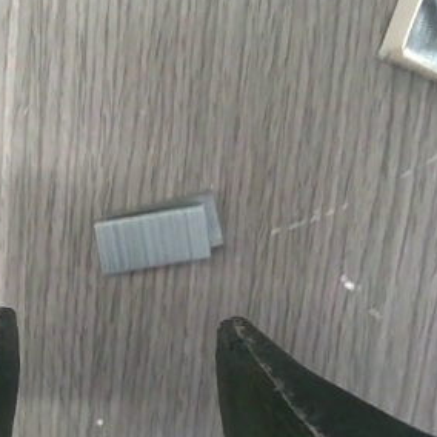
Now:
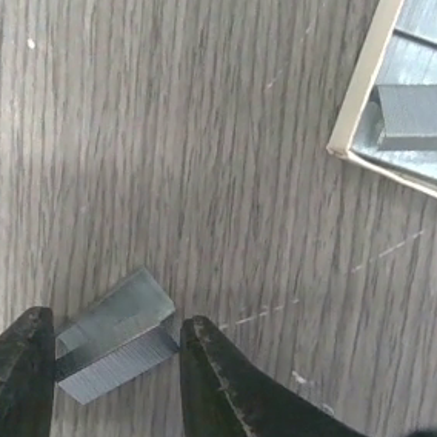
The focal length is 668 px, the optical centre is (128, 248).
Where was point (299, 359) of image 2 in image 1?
[348, 264]
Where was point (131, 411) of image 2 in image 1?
[184, 315]
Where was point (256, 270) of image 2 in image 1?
[308, 174]
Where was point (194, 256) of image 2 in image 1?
[249, 160]
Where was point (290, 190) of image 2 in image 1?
[342, 95]
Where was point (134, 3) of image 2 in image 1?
out of view
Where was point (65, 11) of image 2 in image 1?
out of view
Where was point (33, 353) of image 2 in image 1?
on the gripper
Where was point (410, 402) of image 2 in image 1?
out of view
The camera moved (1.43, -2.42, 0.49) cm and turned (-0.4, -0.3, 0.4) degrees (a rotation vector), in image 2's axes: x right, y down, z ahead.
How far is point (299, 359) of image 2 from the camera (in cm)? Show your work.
Match in image 1: (348, 264)
Lens distortion: small
Without the rotation = (348, 264) rotated by (0.4, 0.3, -0.4) degrees = (352, 258)
Parallax in y = 258 - 359 = -101 px
Pixels from centre = 258 - 248 = 10 px
Depth = (focal length * move down - pixels from centre * move ahead) / parallax = (668 * (-2.42) - 10 * 0.49) / (-101) = (-1616.56 - 4.9) / (-101) = -1621.46 / (-101) = 16.1 cm
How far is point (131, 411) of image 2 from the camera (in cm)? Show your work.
Match in image 1: (184, 315)
Lens distortion: small
Without the rotation = (184, 315) rotated by (0.4, 0.3, -0.4) degrees = (188, 310)
Parallax in y = 310 - 411 = -101 px
Pixels from centre = 310 - 248 = 62 px
Depth = (focal length * move down - pixels from centre * move ahead) / parallax = (668 * (-2.42) - 62 * 0.49) / (-101) = (-1616.56 - 30.38) / (-101) = -1646.94 / (-101) = 16.3 cm
